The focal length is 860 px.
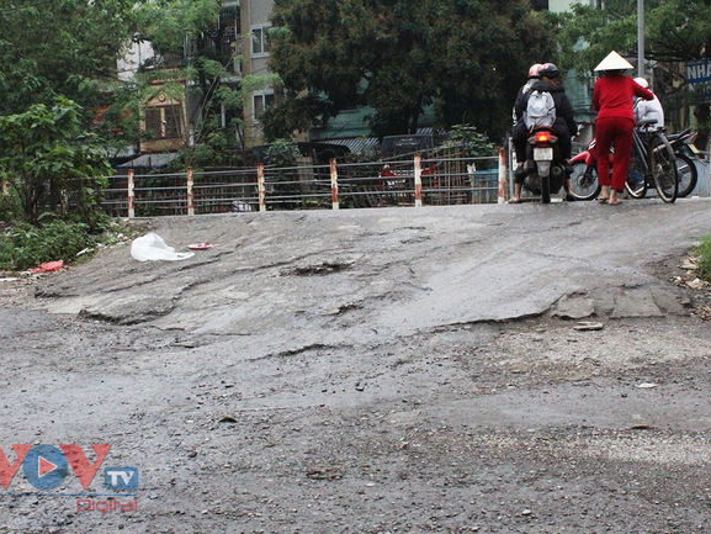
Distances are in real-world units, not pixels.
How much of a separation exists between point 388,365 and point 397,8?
25.9m

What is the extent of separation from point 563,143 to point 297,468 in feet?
25.4

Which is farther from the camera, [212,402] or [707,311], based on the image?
[707,311]

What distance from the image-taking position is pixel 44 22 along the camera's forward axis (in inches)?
922

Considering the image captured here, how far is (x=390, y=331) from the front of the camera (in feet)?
20.7

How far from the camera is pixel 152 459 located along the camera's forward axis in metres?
3.92

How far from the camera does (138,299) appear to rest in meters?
8.10

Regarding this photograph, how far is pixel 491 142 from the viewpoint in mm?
31451

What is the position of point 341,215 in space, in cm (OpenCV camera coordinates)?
(-19, -73, 1217)

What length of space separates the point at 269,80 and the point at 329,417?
2645cm

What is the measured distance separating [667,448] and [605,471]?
415 mm

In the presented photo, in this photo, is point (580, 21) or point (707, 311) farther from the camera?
point (580, 21)

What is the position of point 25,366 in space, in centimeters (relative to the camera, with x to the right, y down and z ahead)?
(-229, 69, 598)

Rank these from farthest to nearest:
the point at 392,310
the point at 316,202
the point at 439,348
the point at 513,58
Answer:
1. the point at 513,58
2. the point at 316,202
3. the point at 392,310
4. the point at 439,348

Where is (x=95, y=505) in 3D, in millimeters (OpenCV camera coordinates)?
(-1029, 941, 3412)

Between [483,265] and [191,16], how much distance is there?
23.1 metres

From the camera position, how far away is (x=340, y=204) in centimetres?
1981

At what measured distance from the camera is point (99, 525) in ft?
10.6

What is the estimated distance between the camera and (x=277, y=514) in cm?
326

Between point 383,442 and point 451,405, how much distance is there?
66 cm

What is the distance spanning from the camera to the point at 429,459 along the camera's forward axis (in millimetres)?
3749

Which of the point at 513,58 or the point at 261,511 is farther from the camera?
the point at 513,58

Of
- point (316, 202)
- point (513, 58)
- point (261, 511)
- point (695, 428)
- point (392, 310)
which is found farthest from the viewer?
point (513, 58)
